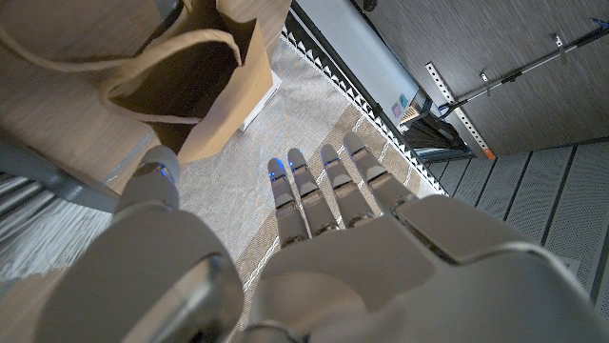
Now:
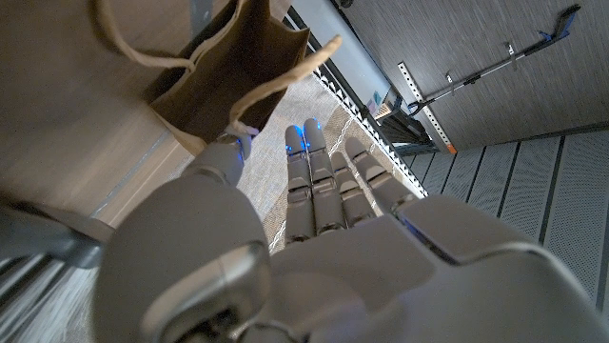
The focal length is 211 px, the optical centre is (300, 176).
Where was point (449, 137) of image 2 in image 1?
[487, 141]
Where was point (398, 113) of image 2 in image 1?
[427, 116]
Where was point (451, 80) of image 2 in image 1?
[486, 79]
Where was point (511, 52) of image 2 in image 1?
[559, 44]
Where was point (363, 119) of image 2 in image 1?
[376, 117]
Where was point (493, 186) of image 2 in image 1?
[541, 196]
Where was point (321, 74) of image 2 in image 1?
[331, 73]
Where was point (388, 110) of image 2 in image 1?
[416, 113]
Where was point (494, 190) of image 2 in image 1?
[542, 200]
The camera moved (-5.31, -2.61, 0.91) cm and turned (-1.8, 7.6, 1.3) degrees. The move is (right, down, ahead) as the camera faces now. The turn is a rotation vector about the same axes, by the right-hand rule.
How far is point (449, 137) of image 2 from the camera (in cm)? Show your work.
Match in image 1: (487, 141)
Lens distortion: small
Without the rotation = (487, 141) rotated by (1.8, -7.6, -1.3) degrees = (442, 134)
Disparity in x = 442 - 449 = -7 px, too small to triangulate
Estimated depth: about 166.9 cm
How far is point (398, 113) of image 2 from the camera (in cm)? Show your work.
Match in image 1: (427, 116)
Lens distortion: small
Without the rotation = (427, 116) rotated by (1.8, -7.6, -1.3) degrees = (391, 111)
Disparity in x = 391 - 398 = -7 px, too small to triangulate
Estimated depth: about 176.6 cm
